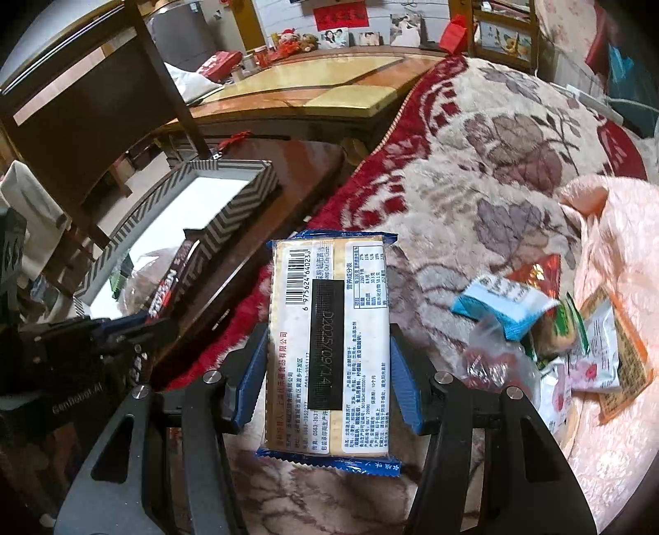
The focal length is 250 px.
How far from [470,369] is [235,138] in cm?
53.8

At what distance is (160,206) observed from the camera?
0.372m

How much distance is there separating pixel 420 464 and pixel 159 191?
50.9 centimetres

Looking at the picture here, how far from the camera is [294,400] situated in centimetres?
9.7

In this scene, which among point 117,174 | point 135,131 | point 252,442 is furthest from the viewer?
point 117,174

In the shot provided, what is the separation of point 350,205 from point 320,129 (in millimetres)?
363

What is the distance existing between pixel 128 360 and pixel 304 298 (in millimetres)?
110

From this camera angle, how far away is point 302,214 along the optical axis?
296 mm

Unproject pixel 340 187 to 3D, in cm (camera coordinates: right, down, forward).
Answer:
(2.0, -11.2, 33.3)

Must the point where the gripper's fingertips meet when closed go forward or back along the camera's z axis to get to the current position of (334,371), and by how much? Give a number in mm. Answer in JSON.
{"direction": "back", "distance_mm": 28}

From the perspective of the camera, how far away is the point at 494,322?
140 millimetres

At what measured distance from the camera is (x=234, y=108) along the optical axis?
635 mm

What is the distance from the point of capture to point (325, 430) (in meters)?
0.091

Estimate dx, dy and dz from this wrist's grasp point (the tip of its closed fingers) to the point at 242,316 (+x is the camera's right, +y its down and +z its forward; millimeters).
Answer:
(-85, 10, 113)

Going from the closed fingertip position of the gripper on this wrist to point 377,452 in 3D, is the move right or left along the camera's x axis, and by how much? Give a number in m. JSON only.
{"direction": "right", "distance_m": 0.020}

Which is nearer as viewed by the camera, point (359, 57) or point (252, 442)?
point (252, 442)

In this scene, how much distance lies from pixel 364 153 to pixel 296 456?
1.887 feet

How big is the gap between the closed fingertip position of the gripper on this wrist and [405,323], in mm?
85

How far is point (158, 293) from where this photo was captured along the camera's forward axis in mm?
159

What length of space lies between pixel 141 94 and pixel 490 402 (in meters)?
0.656

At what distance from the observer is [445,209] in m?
0.254

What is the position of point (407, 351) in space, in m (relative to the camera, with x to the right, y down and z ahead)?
(0.032, 0.032, 0.094)

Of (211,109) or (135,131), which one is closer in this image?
(135,131)

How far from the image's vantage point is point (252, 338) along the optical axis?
10.4cm

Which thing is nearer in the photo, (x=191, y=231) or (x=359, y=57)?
(x=191, y=231)

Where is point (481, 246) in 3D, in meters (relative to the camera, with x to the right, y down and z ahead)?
(0.157, -0.024, 0.221)

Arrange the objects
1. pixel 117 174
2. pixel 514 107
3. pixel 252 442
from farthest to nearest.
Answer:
pixel 117 174, pixel 514 107, pixel 252 442
